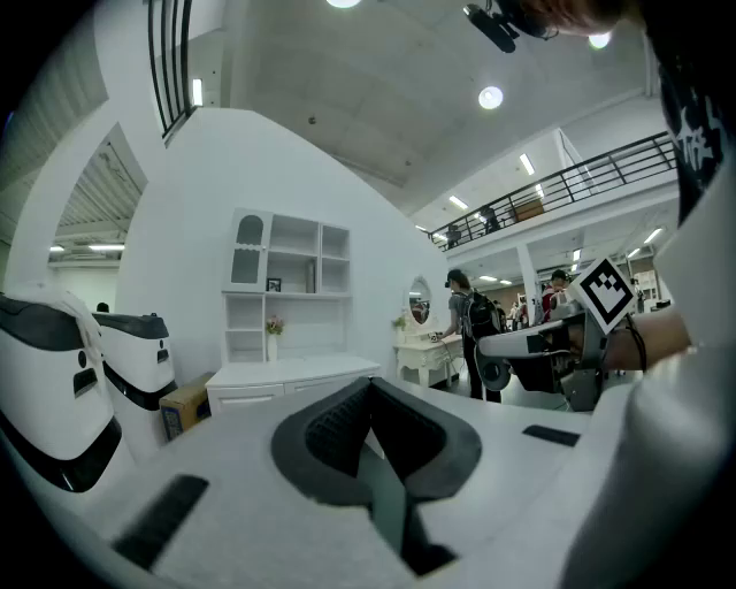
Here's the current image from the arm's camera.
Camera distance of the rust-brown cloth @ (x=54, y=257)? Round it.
I can't spot any rust-brown cloth.

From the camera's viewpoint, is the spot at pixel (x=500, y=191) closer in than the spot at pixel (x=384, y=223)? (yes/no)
No.

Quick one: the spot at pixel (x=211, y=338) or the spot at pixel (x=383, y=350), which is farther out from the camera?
The spot at pixel (x=383, y=350).

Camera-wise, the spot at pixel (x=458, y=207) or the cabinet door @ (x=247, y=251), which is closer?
The cabinet door @ (x=247, y=251).

